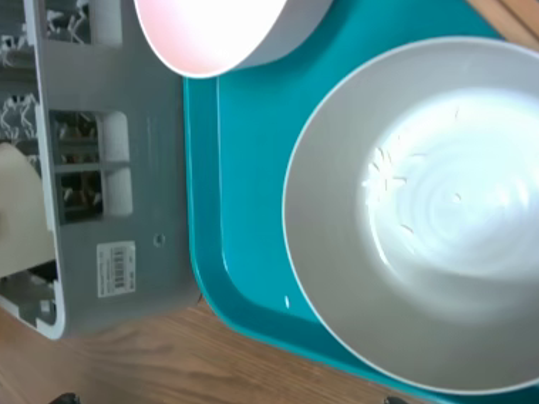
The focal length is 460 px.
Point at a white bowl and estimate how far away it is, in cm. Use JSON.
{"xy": [467, 202], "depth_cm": 18.9}
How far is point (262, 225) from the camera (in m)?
0.276
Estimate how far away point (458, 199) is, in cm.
19.1
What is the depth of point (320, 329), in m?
0.255
